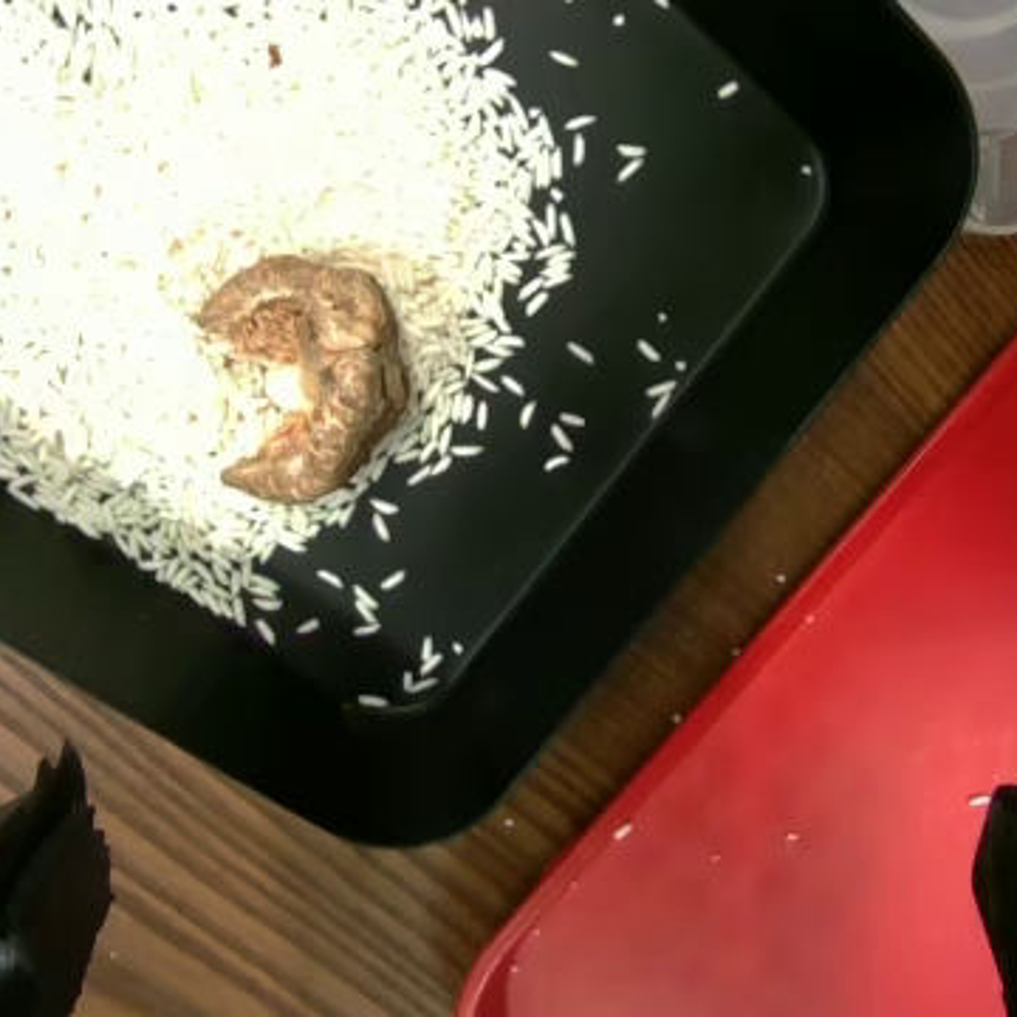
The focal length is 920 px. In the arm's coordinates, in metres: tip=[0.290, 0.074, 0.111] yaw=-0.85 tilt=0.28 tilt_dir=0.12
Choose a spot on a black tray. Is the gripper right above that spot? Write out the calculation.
Black tray: pixel (543, 555)
Spot straight below the gripper: (451, 541)
Gap right in the image ≈ 0.022 m
Gap up in the image ≈ -0.004 m
Image right, in the arm's axes = (cos(yaw), sin(yaw)) = (cos(-0.85), sin(-0.85)) = (0.660, -0.751)
Image up, in the arm's axes = (-sin(yaw), cos(yaw)) = (0.751, 0.660)
Move = gap right * image right + gap up * image up = 0.022 * (0.660, -0.751) + (-0.004) * (0.751, 0.660) = (0.012, -0.019) m
New position = tip + move = (0.290, 0.074) + (0.012, -0.019) = (0.302, 0.055) m
Length of the move = sqrt(0.012^2 + (-0.019)^2) = 0.022 m
Lined up (within 0.02 m)? 0.022 >= 0.02, so no
